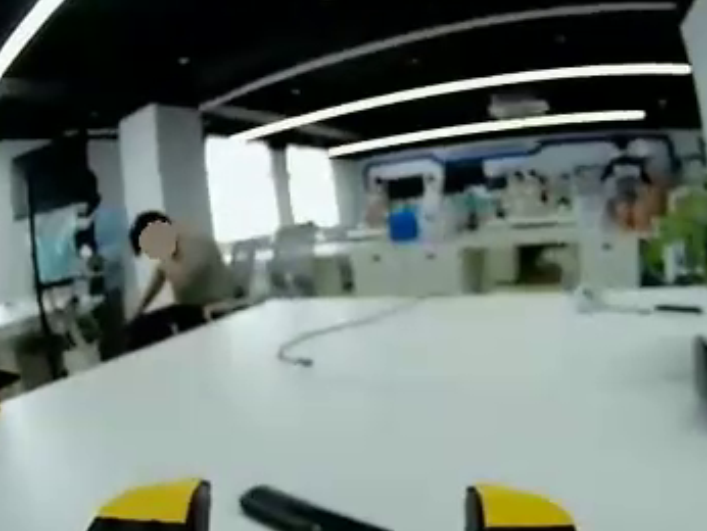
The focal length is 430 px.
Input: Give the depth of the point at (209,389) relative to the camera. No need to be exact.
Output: 66 centimeters
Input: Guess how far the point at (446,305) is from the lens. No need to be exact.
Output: 106 centimeters
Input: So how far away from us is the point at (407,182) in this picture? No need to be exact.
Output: 519 centimeters
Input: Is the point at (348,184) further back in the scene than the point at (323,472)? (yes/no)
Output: yes
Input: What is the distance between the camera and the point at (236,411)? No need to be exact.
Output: 57 centimeters
